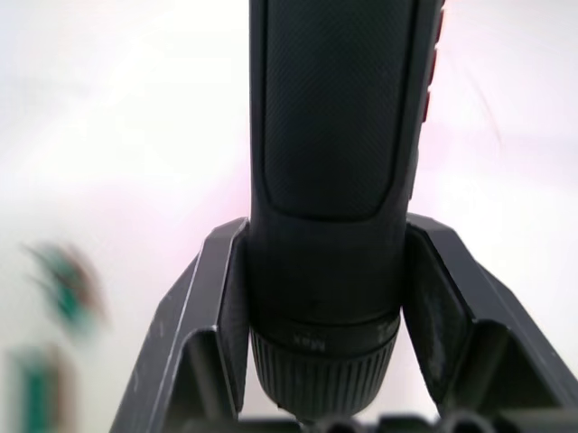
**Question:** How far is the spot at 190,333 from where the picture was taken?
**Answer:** About 5.8 cm.

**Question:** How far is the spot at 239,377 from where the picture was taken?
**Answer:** About 7.1 cm.

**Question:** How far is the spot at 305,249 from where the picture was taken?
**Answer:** About 7.0 cm.

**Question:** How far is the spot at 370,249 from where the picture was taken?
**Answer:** About 7.0 cm.

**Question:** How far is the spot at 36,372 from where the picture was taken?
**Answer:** About 19.2 cm.

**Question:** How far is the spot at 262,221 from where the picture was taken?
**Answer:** About 7.3 cm.

